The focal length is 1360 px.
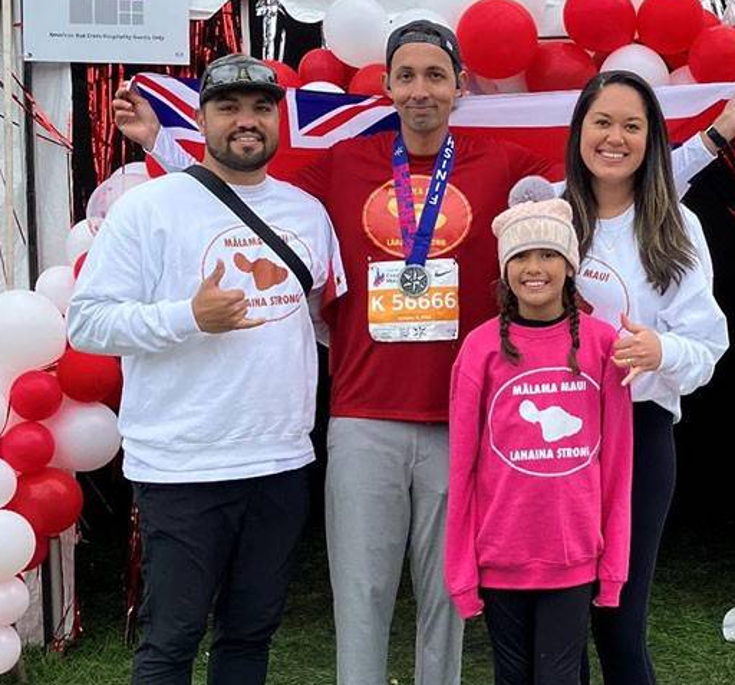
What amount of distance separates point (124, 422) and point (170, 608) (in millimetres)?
370

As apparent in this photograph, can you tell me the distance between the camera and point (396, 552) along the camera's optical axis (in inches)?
113

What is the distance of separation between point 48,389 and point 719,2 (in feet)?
7.12

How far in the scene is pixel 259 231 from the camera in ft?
8.74

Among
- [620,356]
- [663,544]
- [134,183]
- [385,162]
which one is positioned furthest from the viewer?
[663,544]

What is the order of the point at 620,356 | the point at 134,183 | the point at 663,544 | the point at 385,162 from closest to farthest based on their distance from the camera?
the point at 620,356, the point at 385,162, the point at 134,183, the point at 663,544

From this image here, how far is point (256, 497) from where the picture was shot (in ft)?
8.92

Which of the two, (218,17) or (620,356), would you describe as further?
(218,17)

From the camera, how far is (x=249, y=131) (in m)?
2.65

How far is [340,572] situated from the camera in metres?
2.88

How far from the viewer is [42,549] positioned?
381cm

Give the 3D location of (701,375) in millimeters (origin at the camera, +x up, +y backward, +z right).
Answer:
(-62, -2477, 619)

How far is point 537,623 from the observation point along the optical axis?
2.50 meters

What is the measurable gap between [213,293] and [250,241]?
200 millimetres

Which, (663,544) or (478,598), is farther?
(663,544)

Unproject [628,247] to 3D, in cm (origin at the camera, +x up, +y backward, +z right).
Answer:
(18, -258, 50)

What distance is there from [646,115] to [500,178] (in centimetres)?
36

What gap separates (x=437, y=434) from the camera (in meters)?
2.81

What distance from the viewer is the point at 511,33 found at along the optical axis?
11.2 ft

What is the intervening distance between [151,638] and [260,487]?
1.18 feet

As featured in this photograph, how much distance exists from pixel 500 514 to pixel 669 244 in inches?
23.9

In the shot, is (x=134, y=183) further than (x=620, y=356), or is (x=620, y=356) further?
(x=134, y=183)

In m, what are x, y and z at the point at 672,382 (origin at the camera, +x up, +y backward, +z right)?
(-0.08, -2.50, 0.57)
